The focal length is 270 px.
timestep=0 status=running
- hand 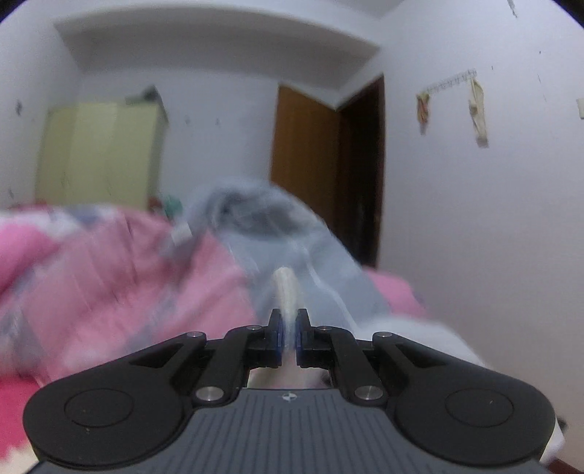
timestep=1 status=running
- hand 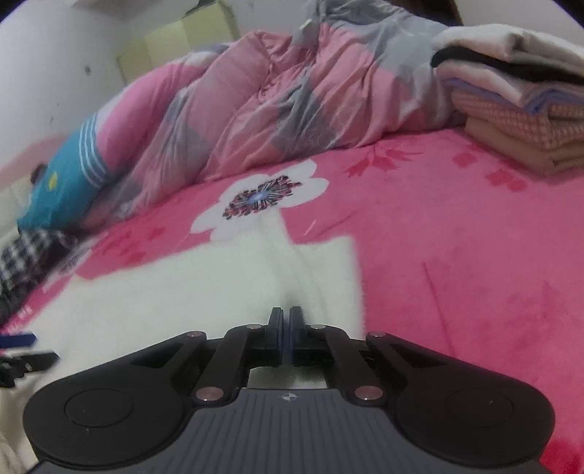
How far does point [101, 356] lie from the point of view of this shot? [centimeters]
14.3

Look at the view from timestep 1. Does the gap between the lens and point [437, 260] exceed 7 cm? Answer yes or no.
Yes

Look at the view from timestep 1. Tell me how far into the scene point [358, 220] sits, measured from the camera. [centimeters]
25.9

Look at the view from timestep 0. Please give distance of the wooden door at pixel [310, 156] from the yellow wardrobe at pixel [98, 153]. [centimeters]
172.3

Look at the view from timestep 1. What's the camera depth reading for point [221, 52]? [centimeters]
64.1

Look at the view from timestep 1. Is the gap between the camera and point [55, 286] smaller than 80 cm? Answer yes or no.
Yes

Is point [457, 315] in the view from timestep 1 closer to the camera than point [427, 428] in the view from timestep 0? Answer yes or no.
No

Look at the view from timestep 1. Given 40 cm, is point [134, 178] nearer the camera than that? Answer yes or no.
No

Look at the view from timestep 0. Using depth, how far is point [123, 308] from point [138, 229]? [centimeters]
17.8

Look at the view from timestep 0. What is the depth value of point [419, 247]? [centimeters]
144.6

